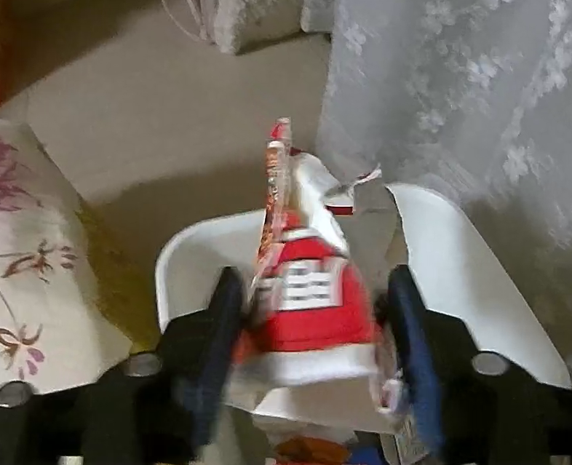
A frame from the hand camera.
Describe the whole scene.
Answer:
Dark gripper fingers reach in from the bottom of the view around a crumpled red and white package, above a white bin. Other colourful items are partly visible below it. A cream fabric printed with flowers is on the left, and a pale lacy curtain hangs on the right above a beige floor.
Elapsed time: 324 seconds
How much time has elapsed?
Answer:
324 seconds have elapsed.
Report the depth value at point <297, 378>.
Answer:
0.100 metres
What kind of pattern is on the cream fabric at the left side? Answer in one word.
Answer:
Floral
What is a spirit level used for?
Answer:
Checking whether a surface is level
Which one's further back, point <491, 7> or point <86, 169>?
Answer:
point <86, 169>
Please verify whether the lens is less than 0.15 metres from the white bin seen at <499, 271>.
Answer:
no
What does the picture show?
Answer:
A gripper is at a torn-looking red and white wrapper over a white bin, with patterned fabrics on either side.
